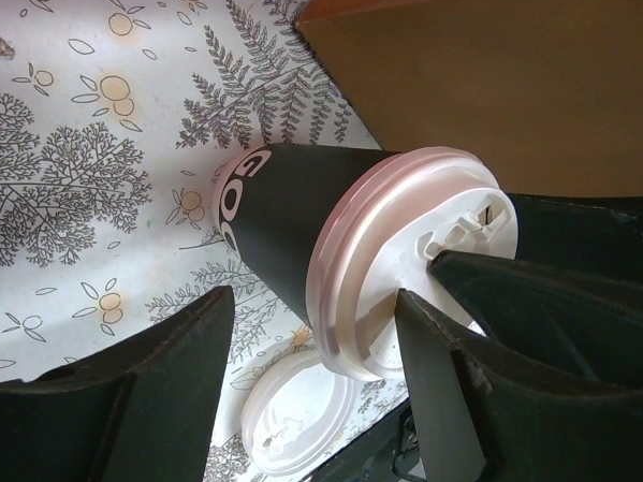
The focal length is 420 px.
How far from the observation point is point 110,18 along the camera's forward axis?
0.526ft

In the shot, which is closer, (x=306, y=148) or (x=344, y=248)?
(x=344, y=248)

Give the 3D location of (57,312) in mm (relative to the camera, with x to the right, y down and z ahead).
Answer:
(-117, 32, 183)

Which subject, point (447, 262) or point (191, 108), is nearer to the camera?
point (447, 262)

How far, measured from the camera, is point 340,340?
13.6cm

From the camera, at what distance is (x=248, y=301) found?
252mm

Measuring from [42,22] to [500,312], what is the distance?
7.53 inches

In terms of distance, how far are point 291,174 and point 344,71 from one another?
91mm

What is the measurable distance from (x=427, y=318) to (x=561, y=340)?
6.1 centimetres

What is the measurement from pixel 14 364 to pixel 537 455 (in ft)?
0.668

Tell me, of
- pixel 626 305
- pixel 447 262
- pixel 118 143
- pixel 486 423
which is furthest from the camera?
pixel 118 143

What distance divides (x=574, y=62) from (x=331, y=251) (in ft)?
0.340

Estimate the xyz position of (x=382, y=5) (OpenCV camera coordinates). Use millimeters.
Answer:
(24, -93, 167)

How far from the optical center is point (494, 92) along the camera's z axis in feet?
0.574

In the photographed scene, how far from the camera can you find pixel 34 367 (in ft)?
0.602

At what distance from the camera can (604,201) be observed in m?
0.160

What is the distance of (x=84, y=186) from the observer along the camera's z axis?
0.569 feet

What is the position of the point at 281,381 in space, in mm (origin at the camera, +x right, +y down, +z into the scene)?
(-26, 94, 278)

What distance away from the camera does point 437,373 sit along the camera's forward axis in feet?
0.313

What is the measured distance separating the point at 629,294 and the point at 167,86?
18.9 cm

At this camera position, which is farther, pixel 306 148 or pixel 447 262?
pixel 306 148

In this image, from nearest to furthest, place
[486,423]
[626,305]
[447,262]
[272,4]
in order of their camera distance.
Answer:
[486,423] → [626,305] → [447,262] → [272,4]

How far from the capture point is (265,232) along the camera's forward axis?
16.3cm
